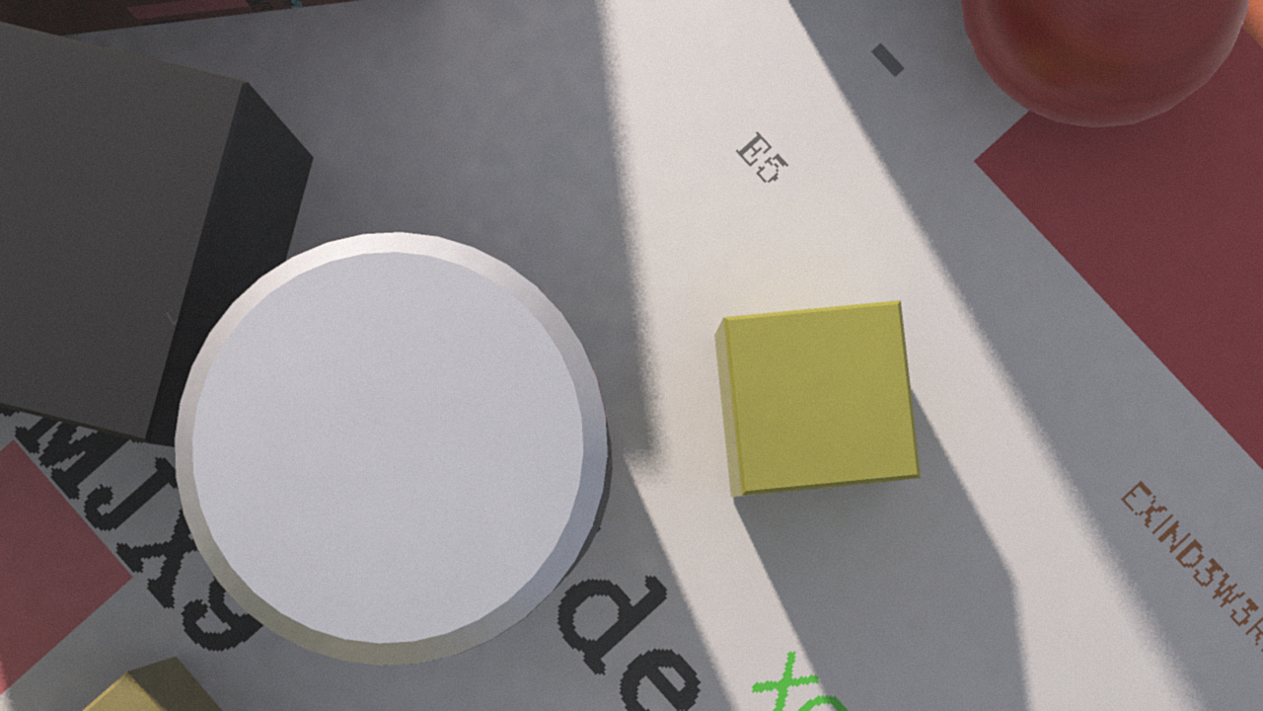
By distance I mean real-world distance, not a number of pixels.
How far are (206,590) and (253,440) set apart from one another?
0.119 meters

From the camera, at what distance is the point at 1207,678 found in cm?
38.7

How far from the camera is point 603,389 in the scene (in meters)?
0.393

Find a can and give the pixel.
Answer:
(392, 449)

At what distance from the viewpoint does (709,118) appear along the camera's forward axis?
39.9 centimetres

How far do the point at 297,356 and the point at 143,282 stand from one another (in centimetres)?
5.7

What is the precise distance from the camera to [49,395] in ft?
1.054

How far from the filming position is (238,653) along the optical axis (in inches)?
15.24

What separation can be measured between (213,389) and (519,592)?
0.203ft

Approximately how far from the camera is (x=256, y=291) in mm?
286

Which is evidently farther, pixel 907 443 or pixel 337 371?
pixel 907 443

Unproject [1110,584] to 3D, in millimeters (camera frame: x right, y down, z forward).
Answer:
(112, 53, 389)

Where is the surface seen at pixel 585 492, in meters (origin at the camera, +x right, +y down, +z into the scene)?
(-0.008, 0.023, 0.282)

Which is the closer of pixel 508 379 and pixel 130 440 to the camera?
pixel 508 379

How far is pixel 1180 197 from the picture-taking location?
39.8 centimetres

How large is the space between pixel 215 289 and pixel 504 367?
3.45 inches

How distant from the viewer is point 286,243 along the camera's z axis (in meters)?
0.391

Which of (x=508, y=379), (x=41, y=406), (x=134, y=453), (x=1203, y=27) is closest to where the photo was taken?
(x=508, y=379)
